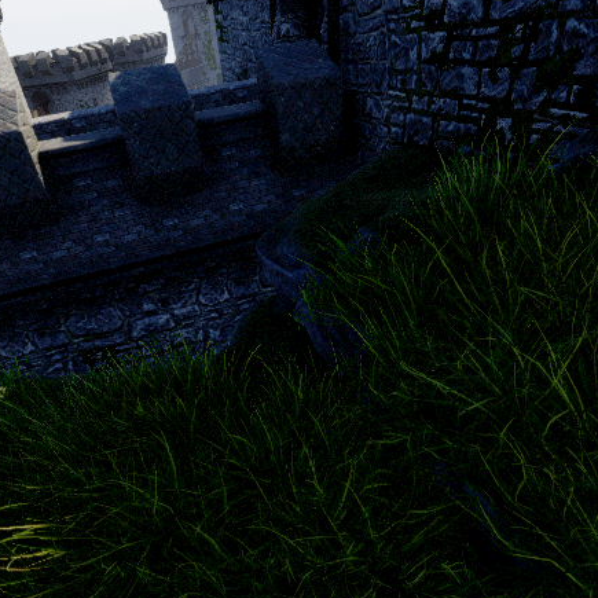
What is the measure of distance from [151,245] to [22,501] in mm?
6898

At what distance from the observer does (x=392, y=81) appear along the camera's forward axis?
849cm

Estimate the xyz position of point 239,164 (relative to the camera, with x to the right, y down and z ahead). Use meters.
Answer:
(-1.32, -2.86, 9.47)

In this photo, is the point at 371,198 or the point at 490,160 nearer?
the point at 371,198

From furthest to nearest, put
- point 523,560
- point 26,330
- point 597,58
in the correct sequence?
point 26,330
point 597,58
point 523,560

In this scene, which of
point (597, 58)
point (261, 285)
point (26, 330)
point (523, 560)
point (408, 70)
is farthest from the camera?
point (261, 285)

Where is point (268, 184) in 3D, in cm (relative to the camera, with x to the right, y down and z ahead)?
(-74, -253, 996)

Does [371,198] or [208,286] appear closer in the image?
[371,198]

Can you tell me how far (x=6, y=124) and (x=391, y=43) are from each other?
6.88 m

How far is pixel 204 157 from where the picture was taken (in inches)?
358

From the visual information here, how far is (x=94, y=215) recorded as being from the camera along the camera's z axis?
8746 mm

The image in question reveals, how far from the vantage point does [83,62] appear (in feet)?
171

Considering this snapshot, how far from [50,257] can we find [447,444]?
28.8 feet

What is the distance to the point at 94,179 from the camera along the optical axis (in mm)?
8428

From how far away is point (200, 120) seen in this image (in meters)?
8.78

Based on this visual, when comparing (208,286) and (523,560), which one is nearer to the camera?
(523,560)

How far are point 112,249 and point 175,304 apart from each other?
235 cm

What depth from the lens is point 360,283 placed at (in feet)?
12.9

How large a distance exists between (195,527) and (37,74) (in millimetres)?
63732

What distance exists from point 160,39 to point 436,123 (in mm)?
80045

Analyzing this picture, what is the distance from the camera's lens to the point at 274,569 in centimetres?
293

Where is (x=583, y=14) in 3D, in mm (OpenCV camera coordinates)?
(2951, -2987, 5197)

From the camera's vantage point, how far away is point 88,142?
8.13 m
